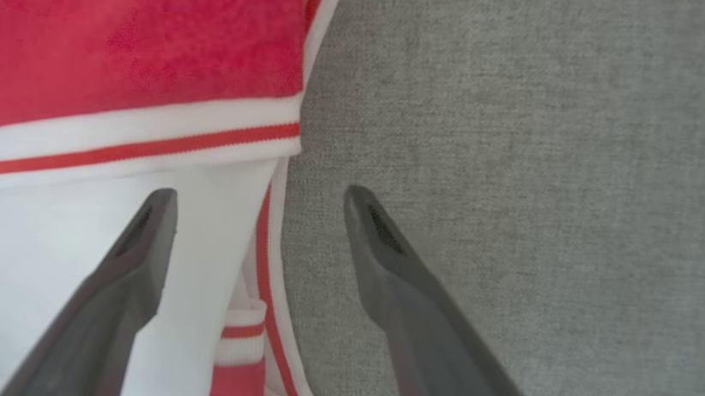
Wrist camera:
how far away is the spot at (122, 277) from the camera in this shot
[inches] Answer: The distance between the lens and the spot at (122, 277) is 2.8 in.
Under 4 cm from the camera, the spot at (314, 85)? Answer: No.
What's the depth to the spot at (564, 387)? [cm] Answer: From where the picture was taken, the spot at (564, 387) is about 12.9 cm away.
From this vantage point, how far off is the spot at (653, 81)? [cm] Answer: The range from the camera to the spot at (653, 81) is 10.9 cm.
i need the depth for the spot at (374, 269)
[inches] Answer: The depth of the spot at (374, 269) is 3.5 in.
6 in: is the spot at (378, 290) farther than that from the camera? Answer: No.
